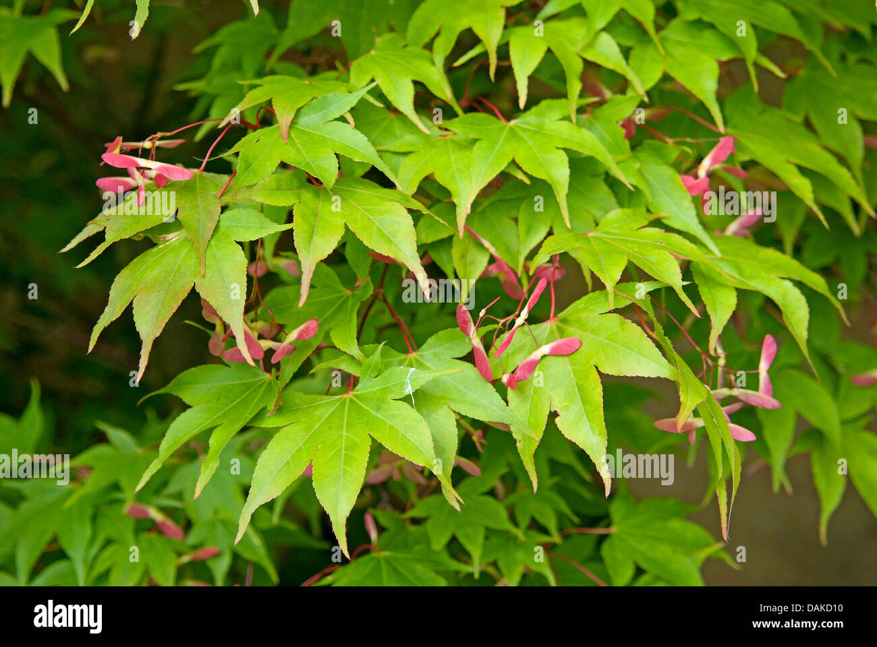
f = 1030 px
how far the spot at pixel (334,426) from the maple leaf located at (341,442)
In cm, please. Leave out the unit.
0.7

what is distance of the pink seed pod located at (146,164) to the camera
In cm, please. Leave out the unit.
29.3

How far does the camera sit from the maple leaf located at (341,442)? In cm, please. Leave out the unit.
28.8

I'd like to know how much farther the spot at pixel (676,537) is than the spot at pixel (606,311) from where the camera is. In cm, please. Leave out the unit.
11.4

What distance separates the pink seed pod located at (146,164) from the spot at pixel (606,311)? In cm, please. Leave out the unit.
13.8

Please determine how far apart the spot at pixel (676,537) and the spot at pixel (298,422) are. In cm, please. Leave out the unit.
18.9

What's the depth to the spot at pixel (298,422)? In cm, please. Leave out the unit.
29.6

